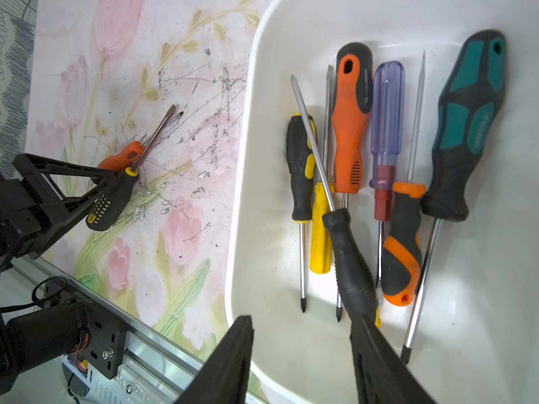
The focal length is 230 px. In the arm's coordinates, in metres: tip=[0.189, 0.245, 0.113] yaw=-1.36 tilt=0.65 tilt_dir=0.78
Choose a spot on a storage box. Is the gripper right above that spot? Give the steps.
Storage box: at (503, 297)
Going straight down, the gripper lands at: (339, 280)
Gap right in the image ≈ 0.090 m
Gap up in the image ≈ 0.004 m
Image right, in the arm's axes = (cos(yaw), sin(yaw)) = (cos(-1.36), sin(-1.36)) = (0.209, -0.978)
Image up, in the arm's axes = (-sin(yaw), cos(yaw)) = (0.978, 0.209)
Move = gap right * image right + gap up * image up = 0.090 * (0.209, -0.978) + 0.004 * (0.978, 0.209) = (0.023, -0.087) m
Goal = tip + move = (0.189, 0.245) + (0.023, -0.087) = (0.212, 0.158) m
Distance to move = sqrt(0.023^2 + (-0.087)^2) = 0.090 m
Lined up (within 0.02 m)? 0.090 >= 0.02, so no
